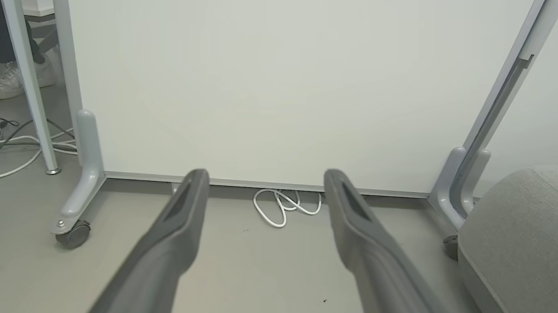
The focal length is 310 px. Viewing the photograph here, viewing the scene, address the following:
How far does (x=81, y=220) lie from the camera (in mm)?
663

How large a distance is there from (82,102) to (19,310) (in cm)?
42.7

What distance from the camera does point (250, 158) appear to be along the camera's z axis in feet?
2.591

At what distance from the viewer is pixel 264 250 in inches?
28.73

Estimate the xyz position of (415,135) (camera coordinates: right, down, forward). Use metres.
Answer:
(0.354, -0.055, 0.795)

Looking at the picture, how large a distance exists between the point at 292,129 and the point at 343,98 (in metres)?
0.141

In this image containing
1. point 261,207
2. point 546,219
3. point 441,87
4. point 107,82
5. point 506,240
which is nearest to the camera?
point 546,219

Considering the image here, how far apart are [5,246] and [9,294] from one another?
13.6cm

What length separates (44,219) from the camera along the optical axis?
27.92 inches

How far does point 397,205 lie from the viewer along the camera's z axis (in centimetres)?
95.7

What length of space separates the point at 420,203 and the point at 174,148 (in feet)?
2.501

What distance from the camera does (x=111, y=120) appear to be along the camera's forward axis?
2.312 ft

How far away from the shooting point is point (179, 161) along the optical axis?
2.546 ft

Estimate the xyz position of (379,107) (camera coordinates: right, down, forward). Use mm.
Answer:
(244, -119, 745)

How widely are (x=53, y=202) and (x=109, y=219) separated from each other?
163mm

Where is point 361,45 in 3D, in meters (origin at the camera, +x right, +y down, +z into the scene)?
(0.179, -0.241, 0.663)

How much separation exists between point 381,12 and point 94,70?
0.616m

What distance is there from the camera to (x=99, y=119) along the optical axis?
0.699 metres

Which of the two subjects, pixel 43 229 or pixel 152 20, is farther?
pixel 43 229

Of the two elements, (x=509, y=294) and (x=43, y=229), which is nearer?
(x=509, y=294)

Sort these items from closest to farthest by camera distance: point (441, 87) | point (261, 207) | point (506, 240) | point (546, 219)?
point (546, 219) < point (506, 240) < point (441, 87) < point (261, 207)

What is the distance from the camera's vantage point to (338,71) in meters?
0.688

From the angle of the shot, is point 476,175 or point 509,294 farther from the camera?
point 476,175
